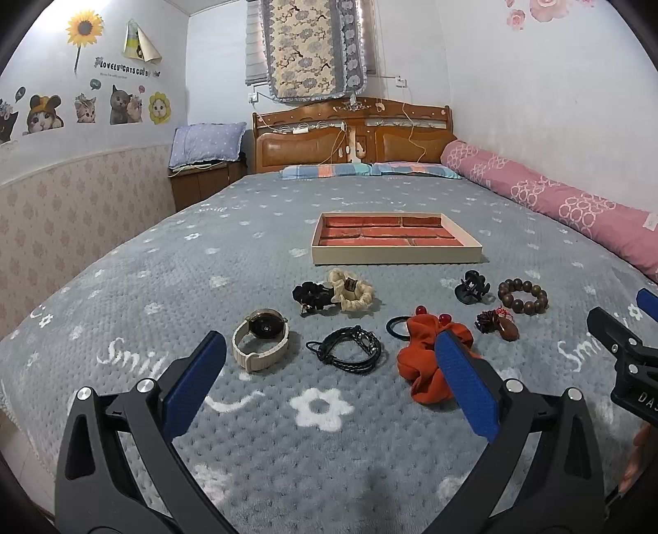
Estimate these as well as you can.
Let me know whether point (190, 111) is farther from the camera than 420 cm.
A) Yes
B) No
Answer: B
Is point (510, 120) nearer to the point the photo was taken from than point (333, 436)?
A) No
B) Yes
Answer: A
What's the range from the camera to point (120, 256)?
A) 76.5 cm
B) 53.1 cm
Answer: B
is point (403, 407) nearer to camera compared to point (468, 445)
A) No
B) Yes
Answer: A
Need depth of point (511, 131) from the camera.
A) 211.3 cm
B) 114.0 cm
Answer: B
